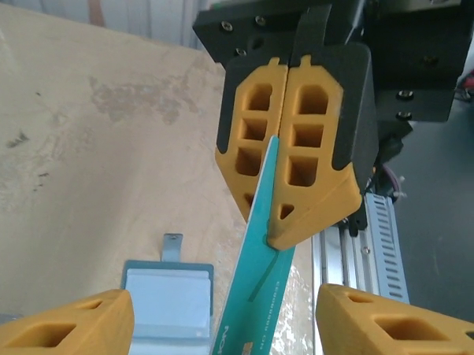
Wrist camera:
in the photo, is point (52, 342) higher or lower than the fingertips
lower
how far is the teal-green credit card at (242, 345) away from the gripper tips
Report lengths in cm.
2.6
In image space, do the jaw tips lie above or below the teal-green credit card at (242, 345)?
above
